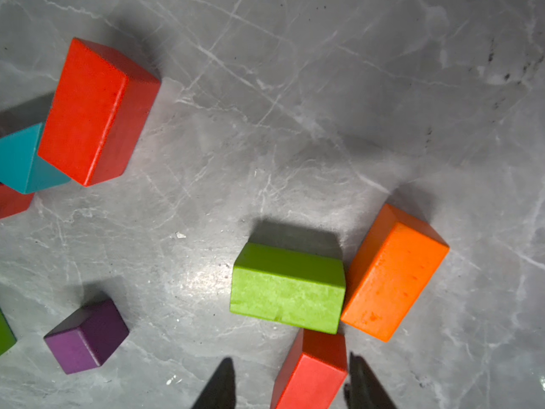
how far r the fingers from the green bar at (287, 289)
about 2.4 inches
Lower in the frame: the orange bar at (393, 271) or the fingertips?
the fingertips
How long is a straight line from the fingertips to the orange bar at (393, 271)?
about 3.1 inches
